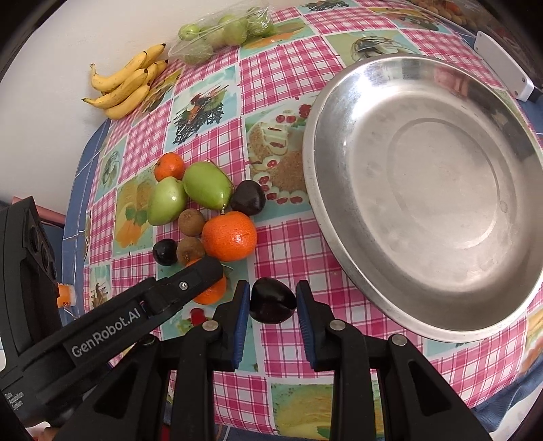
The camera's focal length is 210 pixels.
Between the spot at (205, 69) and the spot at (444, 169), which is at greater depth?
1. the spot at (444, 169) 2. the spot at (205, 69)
2.
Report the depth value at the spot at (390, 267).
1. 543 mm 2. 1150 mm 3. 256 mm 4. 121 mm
4.
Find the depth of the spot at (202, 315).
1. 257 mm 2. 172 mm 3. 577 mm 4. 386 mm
2.
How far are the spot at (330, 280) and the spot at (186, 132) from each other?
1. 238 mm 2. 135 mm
1.
